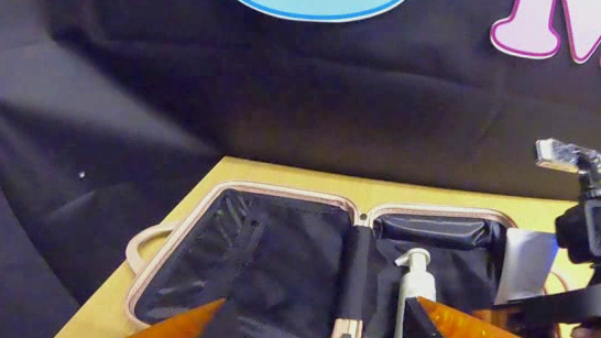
Prompt: Which is further into the scene, the suitcase at x=288, y=269 or the point at x=461, y=118?
Response: point at x=461, y=118

Prompt: Compare the pump bottle at x=412, y=287 with the point at x=219, y=208: which one is closer to the camera?
Response: pump bottle at x=412, y=287

Prompt: What's the distance from my viewpoint to the point at x=424, y=220 in mm? Digits only.
Response: 494

Prompt: Estimate the distance from the camera to the point at x=491, y=6. Measure in mm. Digits only.
Response: 376

Prompt: What depth would a depth sensor at the camera report for the point at x=201, y=45 in mm? Digits only.
Response: 491

Prompt: Between the pump bottle at x=412, y=287 and the point at x=580, y=105, how far is it in mm? Digits only.
Response: 425

Prompt: Measure how far the suitcase at x=288, y=269 and the point at x=90, y=282 are from each other. Measure in mm. Digits only.
Response: 460

